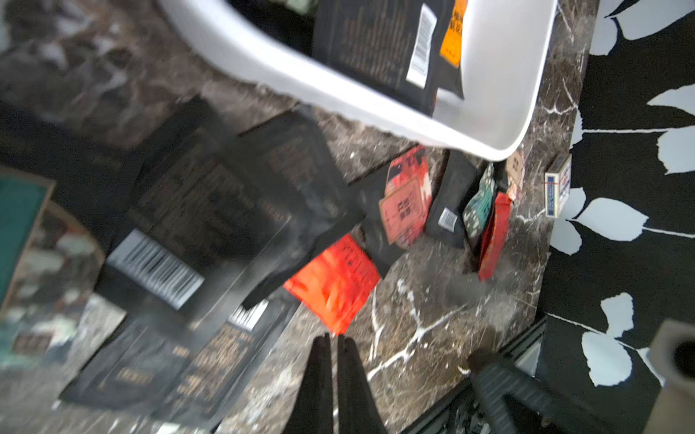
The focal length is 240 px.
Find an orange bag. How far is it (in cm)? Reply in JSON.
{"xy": [336, 281], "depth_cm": 16.4}
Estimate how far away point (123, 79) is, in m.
0.099
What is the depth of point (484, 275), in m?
0.317
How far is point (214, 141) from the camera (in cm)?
11.7
